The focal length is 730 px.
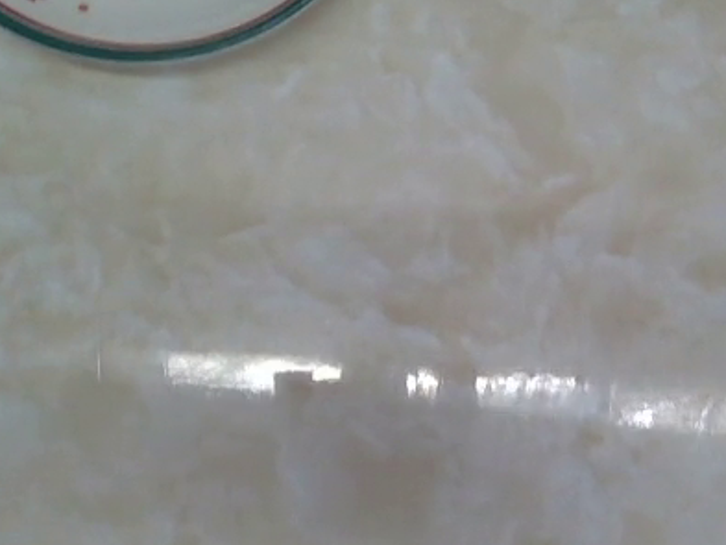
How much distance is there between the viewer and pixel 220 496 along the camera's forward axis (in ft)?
0.959

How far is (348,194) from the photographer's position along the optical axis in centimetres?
30.2

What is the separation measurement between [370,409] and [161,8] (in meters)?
0.183

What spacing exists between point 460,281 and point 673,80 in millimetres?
125

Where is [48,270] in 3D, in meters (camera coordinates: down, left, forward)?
(0.000, 0.125, 0.301)

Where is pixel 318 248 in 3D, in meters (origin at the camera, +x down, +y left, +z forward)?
(-0.009, 0.017, 0.301)

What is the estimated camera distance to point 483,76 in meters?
0.306

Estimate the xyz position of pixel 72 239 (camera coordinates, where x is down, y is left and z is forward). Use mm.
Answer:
(-13, 116, 302)

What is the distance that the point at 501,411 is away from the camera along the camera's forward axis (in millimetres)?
293

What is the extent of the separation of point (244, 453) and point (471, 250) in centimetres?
12.4

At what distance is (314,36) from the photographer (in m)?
0.308

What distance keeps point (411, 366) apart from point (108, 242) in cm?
13.2

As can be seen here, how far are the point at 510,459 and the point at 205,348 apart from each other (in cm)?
13.2

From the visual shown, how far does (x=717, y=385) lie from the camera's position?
293mm

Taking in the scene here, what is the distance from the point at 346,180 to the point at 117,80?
0.330 ft

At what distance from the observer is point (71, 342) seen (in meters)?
0.299

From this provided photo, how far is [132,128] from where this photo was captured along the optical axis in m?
0.306

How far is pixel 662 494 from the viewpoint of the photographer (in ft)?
0.949
